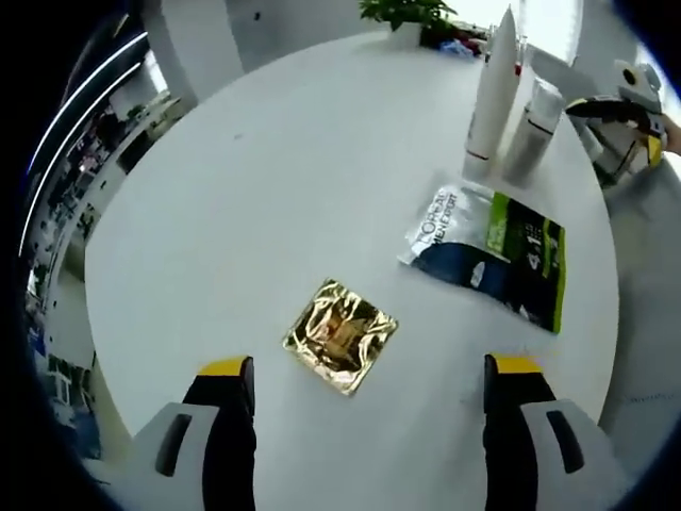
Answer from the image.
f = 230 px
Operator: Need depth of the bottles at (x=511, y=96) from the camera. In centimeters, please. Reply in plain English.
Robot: Estimated at 11 cm.
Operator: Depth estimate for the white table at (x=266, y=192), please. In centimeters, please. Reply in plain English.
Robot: 22 cm.
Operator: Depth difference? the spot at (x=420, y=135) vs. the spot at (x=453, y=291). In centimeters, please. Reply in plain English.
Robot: The spot at (x=420, y=135) is 9 cm farther back.
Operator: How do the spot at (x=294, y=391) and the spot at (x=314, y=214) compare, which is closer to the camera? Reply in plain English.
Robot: the spot at (x=294, y=391)
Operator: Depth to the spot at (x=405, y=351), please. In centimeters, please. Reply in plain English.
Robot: I'd say 14 cm.
